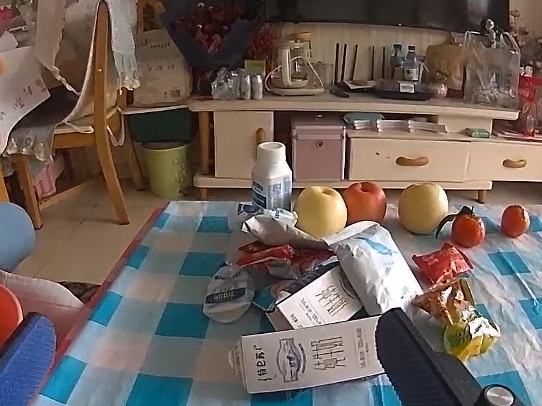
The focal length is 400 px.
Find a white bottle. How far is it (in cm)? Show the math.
Location: (272, 178)
Opposite edges: (251, 175), (291, 175)
Apparent span = 291 − 251 = 40 px
True span ≈ 5.6 cm
Distance = focal length × true span ÷ apparent span = 400 × 5.6 ÷ 40 = 56.0 cm
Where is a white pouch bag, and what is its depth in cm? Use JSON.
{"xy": [370, 268], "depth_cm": 38.8}
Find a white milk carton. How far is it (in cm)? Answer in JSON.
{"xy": [306, 355], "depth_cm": 31.8}
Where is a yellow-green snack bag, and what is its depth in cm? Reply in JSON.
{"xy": [466, 339], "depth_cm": 32.6}
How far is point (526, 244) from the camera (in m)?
0.492
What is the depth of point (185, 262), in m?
0.539
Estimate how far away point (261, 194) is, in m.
0.562
